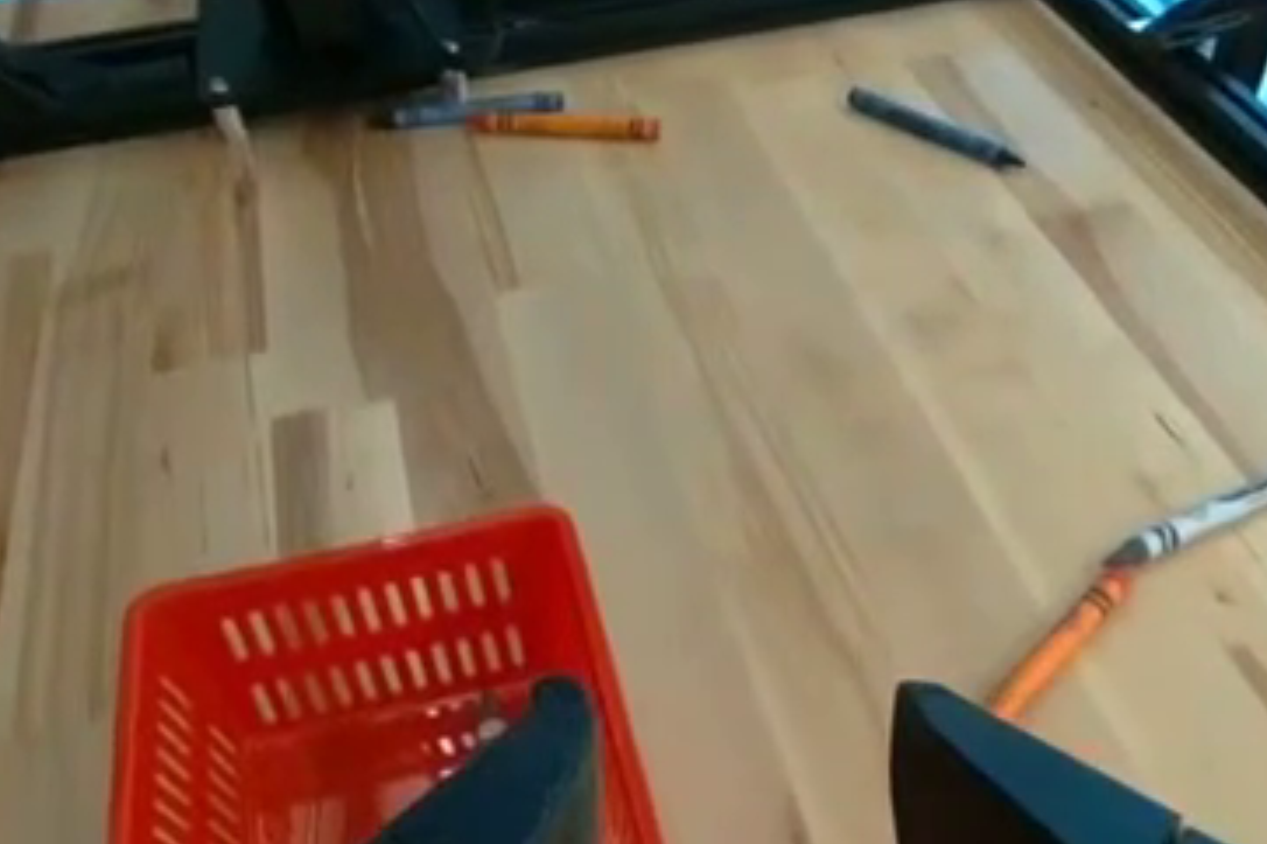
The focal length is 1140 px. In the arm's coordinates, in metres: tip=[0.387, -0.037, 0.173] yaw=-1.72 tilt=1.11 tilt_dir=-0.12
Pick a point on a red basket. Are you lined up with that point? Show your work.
Red basket: pixel (309, 663)
Going straight down, the gripper lands: below the picture
Gap right in the picture ≈ -0.112 m
Gap up in the picture ≈ 0.122 m
Picture right, in the arm's axes = (cos(yaw), sin(yaw)) = (cos(-1.72), sin(-1.72)) = (-0.149, -0.989)
Picture up, in the arm's axes = (-sin(yaw), cos(yaw)) = (0.989, -0.149)
Move = gap right × picture right + gap up × picture up = -0.112 × (-0.149, -0.989) + 0.122 × (0.989, -0.149) = (0.137, 0.093) m
Goal = tip + move = (0.387, -0.037) + (0.137, 0.093) = (0.524, 0.056) m
Length of the move = √(0.137² + 0.093²) = 0.166 m
Lined up (within 0.02 m)? 0.166 ≥ 0.02, so no
